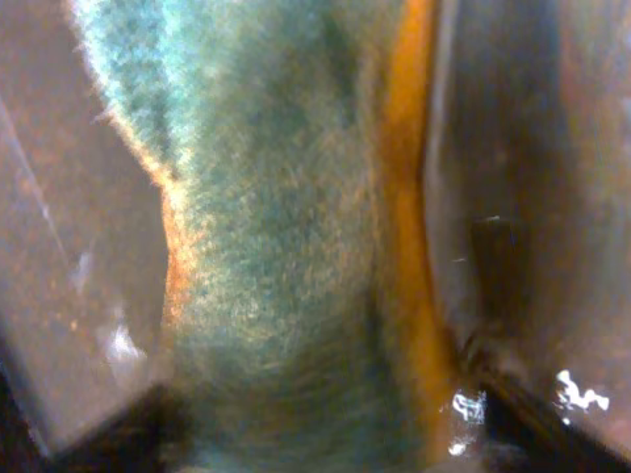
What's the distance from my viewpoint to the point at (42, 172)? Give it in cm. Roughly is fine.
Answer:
I'd say 9 cm.
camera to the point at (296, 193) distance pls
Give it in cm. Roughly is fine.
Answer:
Looks like 7 cm.
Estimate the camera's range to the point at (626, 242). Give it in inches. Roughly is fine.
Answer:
Maybe 3 in.
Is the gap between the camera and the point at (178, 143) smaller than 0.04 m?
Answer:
no
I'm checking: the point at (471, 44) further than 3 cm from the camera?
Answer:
yes
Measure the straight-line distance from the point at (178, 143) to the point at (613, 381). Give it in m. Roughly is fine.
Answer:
About 0.10 m, straight-line.
